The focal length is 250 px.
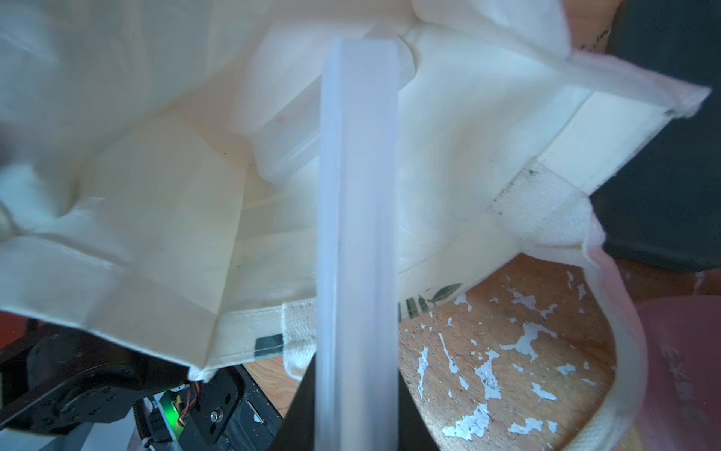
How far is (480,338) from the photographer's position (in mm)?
201

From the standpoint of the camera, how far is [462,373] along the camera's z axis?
0.20 meters

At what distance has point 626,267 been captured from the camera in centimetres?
17.4

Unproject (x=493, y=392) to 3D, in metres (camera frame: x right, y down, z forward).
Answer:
(0.106, 0.121, 0.189)

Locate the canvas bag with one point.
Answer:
[155,195]

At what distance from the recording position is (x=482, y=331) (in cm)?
20.1

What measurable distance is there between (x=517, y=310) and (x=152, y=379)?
35.1cm

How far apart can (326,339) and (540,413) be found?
197 mm

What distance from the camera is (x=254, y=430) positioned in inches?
10.49

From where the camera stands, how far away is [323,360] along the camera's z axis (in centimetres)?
7.2

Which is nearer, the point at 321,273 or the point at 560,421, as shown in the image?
the point at 321,273

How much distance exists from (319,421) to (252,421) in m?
0.28

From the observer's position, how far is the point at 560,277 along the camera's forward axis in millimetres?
188

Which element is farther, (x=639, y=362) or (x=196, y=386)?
(x=196, y=386)

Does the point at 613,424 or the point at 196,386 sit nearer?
the point at 613,424

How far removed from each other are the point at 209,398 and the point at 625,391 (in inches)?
14.79

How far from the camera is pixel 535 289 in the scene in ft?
0.63

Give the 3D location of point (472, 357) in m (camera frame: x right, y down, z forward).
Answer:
(0.095, 0.102, 0.200)
